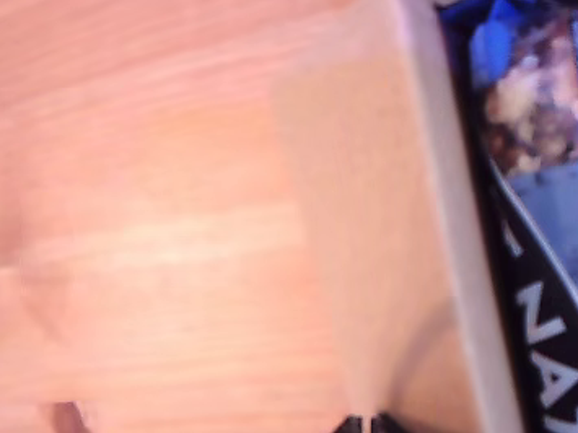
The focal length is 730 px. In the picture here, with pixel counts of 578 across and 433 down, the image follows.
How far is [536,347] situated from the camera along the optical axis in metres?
0.11

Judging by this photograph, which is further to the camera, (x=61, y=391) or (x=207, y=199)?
(x=61, y=391)

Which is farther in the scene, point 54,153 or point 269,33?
point 54,153

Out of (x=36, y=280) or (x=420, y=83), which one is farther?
(x=36, y=280)

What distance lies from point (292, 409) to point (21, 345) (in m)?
0.10

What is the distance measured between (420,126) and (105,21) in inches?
5.90

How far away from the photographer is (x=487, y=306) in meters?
0.11

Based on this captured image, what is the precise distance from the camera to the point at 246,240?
21.5cm

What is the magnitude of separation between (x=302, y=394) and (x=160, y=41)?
0.362ft

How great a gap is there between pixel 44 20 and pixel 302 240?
108 millimetres

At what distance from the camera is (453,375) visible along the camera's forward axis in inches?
4.07

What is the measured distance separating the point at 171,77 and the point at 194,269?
2.22 inches

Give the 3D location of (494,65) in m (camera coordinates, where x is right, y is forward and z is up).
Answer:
(0.031, 0.111, 0.023)

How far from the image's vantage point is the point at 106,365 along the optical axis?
240 millimetres

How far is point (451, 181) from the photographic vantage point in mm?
109

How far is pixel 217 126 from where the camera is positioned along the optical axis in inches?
8.52

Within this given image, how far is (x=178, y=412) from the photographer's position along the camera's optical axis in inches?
9.06

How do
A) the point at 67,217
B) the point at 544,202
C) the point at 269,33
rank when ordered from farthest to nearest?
1. the point at 67,217
2. the point at 269,33
3. the point at 544,202

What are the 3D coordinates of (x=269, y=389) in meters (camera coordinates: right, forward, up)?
(-0.006, 0.215, -0.051)

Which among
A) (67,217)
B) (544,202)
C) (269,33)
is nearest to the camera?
(544,202)

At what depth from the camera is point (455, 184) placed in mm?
110

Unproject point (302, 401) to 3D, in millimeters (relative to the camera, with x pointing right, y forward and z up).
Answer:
(4, 211, -54)
